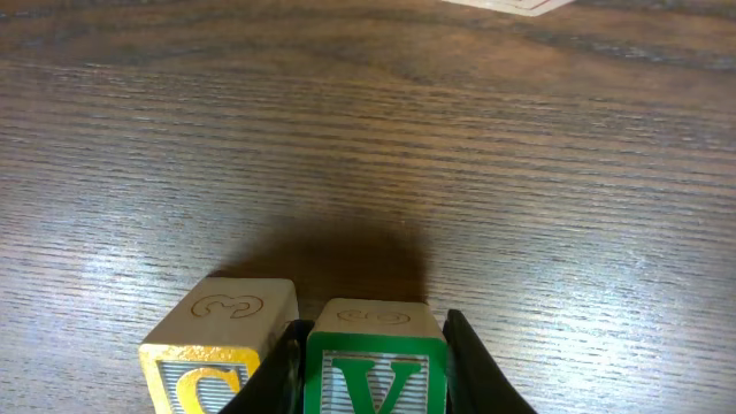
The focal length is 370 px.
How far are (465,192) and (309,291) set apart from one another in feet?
0.174

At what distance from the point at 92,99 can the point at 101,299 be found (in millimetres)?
64

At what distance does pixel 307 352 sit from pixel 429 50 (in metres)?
0.073

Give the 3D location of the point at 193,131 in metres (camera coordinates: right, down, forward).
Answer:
(-0.046, -0.020, 0.099)

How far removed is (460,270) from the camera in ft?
0.341

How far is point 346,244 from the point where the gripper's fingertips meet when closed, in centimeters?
2.6

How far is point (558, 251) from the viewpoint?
0.325ft

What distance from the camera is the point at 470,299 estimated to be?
4.19 inches

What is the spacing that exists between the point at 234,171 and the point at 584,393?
123 millimetres

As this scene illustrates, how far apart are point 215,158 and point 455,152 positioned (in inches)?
2.49

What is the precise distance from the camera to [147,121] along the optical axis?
99 mm

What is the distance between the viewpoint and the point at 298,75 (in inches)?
3.59

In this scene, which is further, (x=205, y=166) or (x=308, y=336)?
(x=205, y=166)

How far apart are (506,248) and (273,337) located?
0.064m

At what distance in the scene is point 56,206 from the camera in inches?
4.34

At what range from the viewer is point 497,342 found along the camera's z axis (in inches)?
4.34

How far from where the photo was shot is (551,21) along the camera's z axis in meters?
0.082

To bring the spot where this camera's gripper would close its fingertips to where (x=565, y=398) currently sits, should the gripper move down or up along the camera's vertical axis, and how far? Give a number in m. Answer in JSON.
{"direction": "down", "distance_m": 0.025}

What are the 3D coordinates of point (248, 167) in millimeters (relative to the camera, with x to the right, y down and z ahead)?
(-32, -11, 100)

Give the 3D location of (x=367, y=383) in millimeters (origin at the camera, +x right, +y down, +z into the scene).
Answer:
(0, 37, 79)

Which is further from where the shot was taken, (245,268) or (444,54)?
(245,268)

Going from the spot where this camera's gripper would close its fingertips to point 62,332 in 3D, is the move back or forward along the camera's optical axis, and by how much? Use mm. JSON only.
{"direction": "forward", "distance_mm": 31}

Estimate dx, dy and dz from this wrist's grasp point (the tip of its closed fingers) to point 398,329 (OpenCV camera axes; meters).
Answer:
(0.008, -0.007, -0.013)

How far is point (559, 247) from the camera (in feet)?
0.324

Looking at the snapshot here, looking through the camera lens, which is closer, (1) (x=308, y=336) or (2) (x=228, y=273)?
(1) (x=308, y=336)
